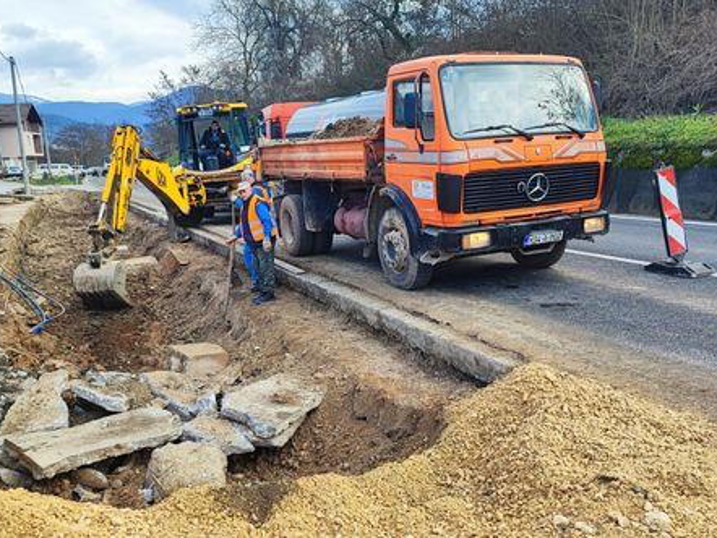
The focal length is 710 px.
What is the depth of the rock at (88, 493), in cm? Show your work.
Opposite edges: (72, 489), (102, 501)
Physical size ≈ 20.7 cm
Size in the image = √((102 - 72)² + (501 - 489)²) = 32 px
Distance = focal length · physical size / size in the image = 710 · 20.7 / 32 = 459.3 cm
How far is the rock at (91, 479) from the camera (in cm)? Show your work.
Opposite edges: (75, 471), (109, 486)
Physical size ≈ 24.9 cm
Size in the image = √((109 - 75)² + (486 - 471)²) = 37 px
Distance = focal length · physical size / size in the image = 710 · 24.9 / 37 = 477.8 cm
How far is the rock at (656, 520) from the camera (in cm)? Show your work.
Opposite edges: (642, 520), (671, 520)
Physical size ≈ 12.6 cm
Size in the image = 671 - 642 = 29 px
Distance = focal length · physical size / size in the image = 710 · 12.6 / 29 = 308.5 cm
